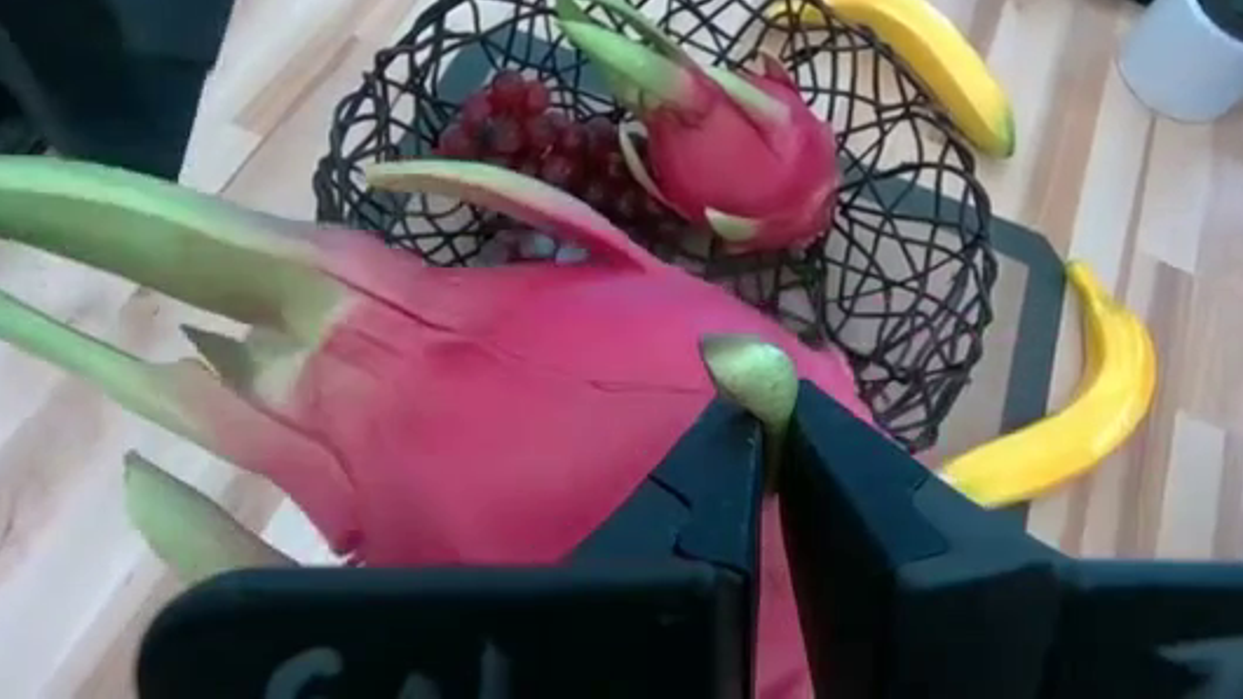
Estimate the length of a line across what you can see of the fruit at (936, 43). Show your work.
Real span ≈ 4.1 cm
Edge pixels: (913, 68), (954, 25)
Span in the image = sqrt((954 - 913)^2 + (68 - 25)^2) = 59 px
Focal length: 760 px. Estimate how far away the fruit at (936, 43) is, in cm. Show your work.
Depth = focal length * real span / span in the image = 760 * 4.1 / 59 = 52.8 cm
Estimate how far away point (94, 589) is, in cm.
34.9
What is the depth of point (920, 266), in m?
0.478
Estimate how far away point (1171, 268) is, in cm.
51.2
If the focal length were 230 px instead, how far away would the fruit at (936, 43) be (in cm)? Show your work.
Depth = focal length * real span / span in the image = 230 * 4.1 / 59 = 16.0 cm
